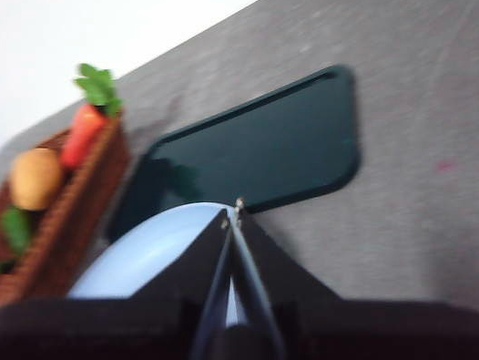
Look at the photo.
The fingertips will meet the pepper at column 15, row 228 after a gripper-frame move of 240mm to the left, 185mm down and 277mm forward.
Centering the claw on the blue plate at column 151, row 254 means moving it 68mm to the left and 144mm down.
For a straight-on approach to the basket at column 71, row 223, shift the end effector 151mm to the left and 141mm down.
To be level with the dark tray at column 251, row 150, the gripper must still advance 242mm.
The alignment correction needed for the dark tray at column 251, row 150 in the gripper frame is 19mm to the right and 77mm down.
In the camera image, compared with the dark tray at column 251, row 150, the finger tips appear lower.
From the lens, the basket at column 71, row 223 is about 388mm away.
